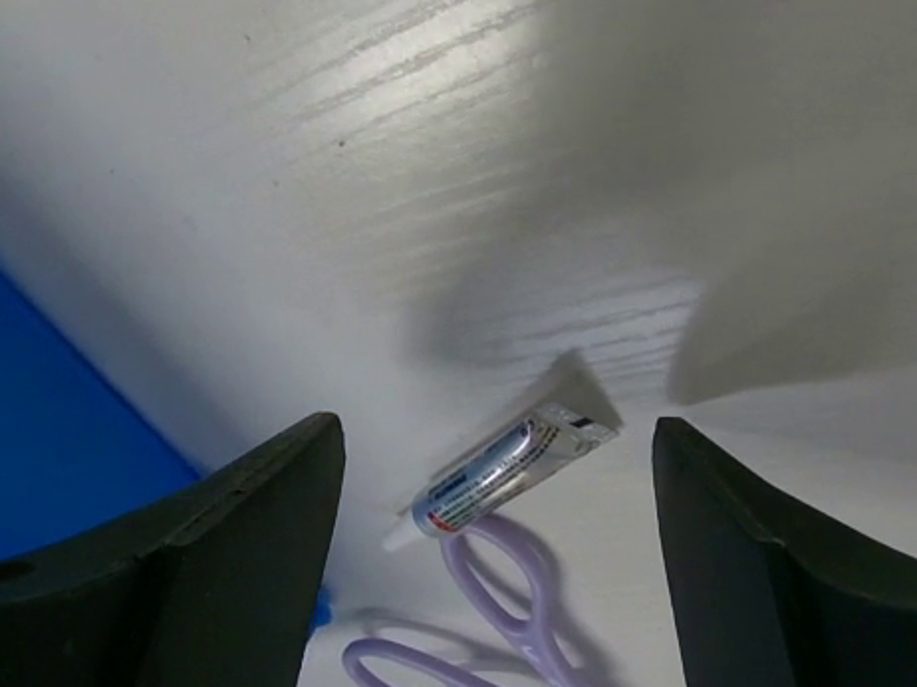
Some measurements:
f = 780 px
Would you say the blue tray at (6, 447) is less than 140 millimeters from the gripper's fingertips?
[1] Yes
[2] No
[1]
